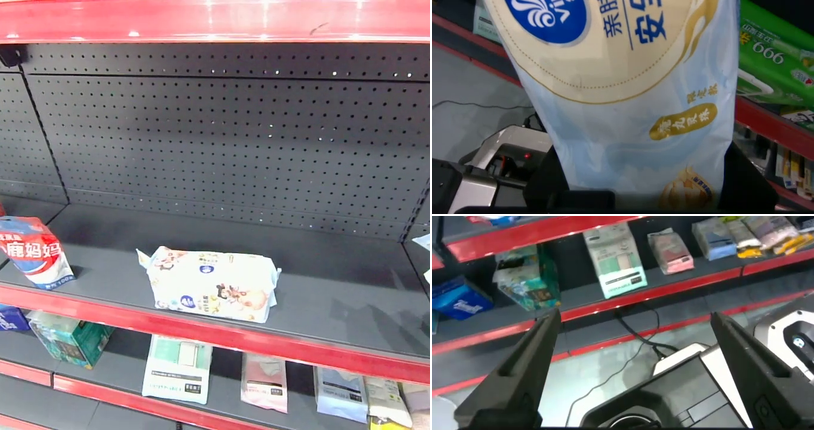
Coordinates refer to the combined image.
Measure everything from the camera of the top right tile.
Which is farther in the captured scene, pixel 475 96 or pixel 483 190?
pixel 475 96

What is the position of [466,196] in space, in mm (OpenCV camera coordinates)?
(-218, 125, 274)

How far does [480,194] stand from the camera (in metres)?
0.278

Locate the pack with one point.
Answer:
[629, 102]

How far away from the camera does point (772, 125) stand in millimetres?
311

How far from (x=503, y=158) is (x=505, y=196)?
74.2 centimetres

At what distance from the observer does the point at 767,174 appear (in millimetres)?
667

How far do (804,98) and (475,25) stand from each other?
86.4cm

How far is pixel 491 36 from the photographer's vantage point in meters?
0.666

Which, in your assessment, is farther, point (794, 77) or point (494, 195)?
point (494, 195)

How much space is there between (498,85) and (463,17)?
52.7 centimetres

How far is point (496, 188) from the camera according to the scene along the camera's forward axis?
0.285m

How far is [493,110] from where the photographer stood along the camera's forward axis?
114.9cm

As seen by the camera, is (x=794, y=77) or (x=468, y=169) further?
(x=468, y=169)

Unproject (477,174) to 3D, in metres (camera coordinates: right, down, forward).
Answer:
(-0.225, 0.105, 0.304)

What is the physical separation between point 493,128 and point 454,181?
1.012 meters

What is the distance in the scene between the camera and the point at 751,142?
0.672 m

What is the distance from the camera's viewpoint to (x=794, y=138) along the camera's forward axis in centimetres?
31.4
